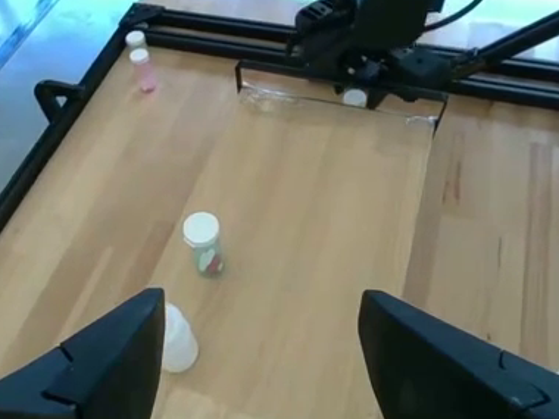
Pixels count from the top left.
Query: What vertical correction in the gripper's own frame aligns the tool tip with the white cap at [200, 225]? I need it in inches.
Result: down 2.2 inches
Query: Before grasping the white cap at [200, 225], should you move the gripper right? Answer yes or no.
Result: no
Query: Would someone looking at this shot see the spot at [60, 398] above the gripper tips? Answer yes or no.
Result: no
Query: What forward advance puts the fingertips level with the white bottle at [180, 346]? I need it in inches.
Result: approximately 7.2 inches
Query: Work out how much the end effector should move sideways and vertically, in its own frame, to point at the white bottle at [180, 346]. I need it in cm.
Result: left 3.8 centimeters; down 12.7 centimeters
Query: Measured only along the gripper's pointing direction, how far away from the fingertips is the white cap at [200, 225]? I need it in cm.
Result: approximately 23.0 centimeters
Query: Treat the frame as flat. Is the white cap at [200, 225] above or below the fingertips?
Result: above
